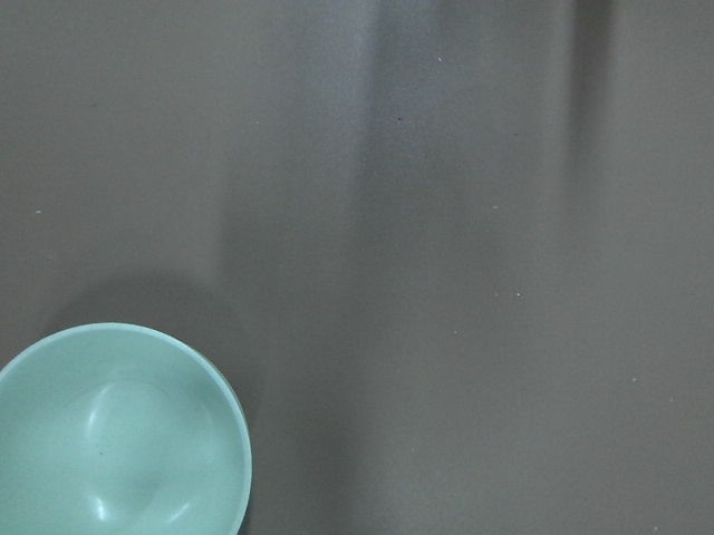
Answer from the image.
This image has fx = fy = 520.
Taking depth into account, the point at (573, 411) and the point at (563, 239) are 3.9 inches apart.
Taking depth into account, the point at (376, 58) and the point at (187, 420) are 9.4 inches apart.
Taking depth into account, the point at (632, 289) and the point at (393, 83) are 7.4 inches apart.
